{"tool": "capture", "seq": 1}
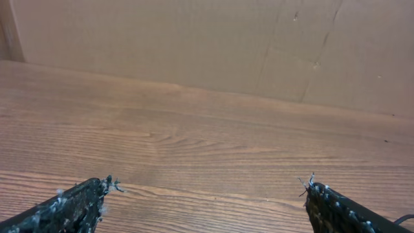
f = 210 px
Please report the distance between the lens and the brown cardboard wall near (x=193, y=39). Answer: approximately 55.3 centimetres
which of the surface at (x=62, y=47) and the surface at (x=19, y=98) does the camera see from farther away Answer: the surface at (x=62, y=47)
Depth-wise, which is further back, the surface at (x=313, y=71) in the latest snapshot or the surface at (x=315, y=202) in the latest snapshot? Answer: the surface at (x=313, y=71) in the latest snapshot
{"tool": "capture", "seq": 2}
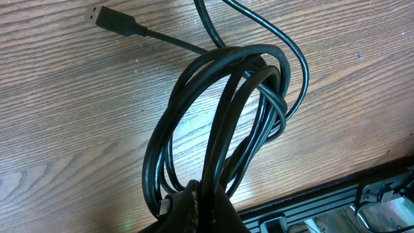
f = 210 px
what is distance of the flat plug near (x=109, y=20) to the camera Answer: approximately 17.0 centimetres
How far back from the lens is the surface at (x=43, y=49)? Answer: approximately 18.0 centimetres
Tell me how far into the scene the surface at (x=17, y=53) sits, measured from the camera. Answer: approximately 17.8 centimetres
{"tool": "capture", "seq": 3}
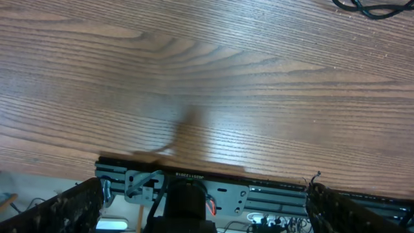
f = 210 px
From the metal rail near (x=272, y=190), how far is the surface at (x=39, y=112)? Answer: approximately 39.0 centimetres
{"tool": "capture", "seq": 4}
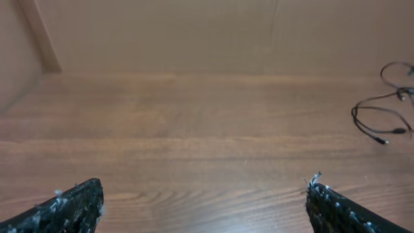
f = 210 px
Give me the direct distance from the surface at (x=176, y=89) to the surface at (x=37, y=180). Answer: approximately 47.0 centimetres
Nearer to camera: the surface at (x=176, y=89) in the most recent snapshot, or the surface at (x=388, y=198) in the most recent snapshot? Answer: the surface at (x=388, y=198) in the most recent snapshot
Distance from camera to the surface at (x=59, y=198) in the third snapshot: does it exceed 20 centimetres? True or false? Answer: false
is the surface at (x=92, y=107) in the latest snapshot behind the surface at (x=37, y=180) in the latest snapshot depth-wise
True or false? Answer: true
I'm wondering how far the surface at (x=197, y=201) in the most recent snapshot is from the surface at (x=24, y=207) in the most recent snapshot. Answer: approximately 34.4 centimetres
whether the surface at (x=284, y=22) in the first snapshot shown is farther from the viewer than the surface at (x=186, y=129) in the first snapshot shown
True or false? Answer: true
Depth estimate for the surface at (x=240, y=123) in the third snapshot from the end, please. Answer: approximately 25.7 centimetres
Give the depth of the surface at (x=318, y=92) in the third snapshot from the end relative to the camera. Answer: approximately 25.3 centimetres
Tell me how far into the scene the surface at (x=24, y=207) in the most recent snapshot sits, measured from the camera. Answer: approximately 41.1 centimetres
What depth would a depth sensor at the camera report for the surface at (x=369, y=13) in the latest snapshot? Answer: approximately 76.5 centimetres
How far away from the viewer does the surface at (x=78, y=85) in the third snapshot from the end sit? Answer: approximately 20.0 centimetres
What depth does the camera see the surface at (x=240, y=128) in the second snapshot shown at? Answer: approximately 26.1 centimetres
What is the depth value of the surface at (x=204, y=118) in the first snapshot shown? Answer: approximately 47.4 centimetres
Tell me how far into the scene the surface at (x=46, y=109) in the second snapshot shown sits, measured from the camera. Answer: approximately 20.8 centimetres
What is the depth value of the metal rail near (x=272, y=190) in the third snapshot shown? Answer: approximately 35.9 centimetres
